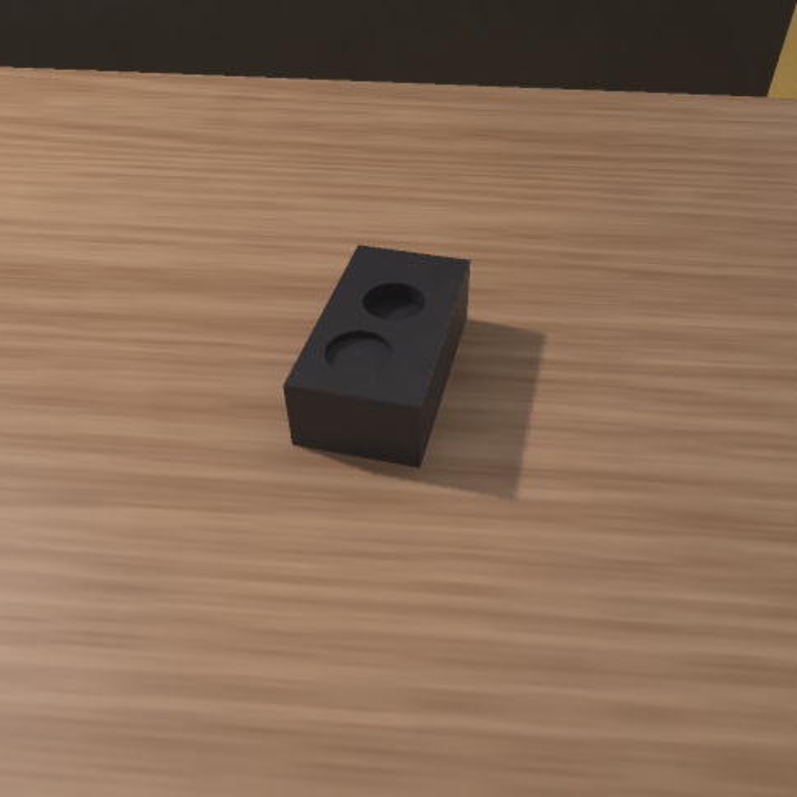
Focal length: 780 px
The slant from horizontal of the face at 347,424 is 90°.
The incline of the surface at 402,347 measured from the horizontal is 0°.
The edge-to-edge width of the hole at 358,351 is 0.025 m.
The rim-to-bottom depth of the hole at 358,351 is 0.003 m.
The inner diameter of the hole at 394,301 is 0.025 m.
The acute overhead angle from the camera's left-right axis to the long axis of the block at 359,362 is 76°.
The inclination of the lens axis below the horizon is 44°.
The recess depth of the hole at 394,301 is 0.009 m.
